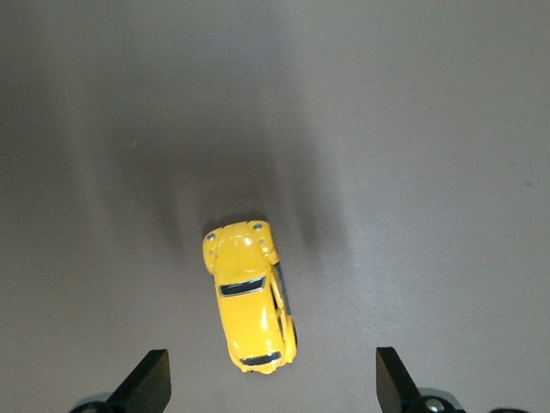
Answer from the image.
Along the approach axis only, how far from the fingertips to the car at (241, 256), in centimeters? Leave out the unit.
5.3
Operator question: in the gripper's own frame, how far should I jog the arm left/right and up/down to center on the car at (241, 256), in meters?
0.022 to the left / 0.034 up
